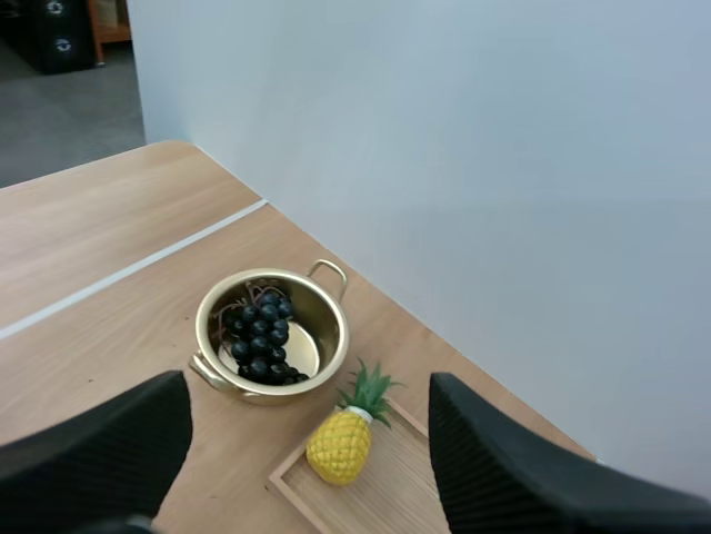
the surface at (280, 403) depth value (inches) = 18.6
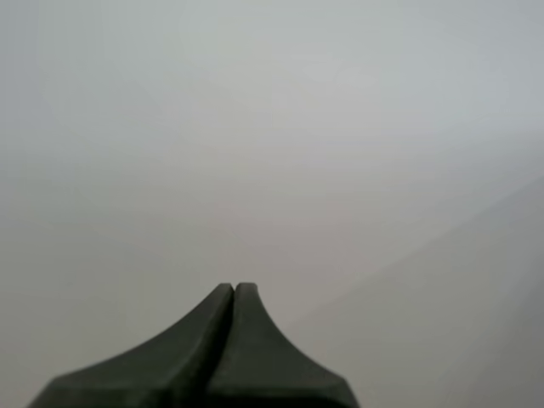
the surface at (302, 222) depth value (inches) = 15.3
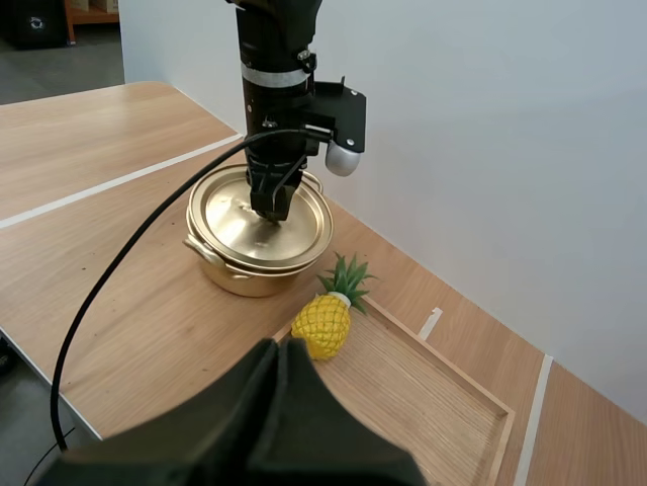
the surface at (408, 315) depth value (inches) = 20.9
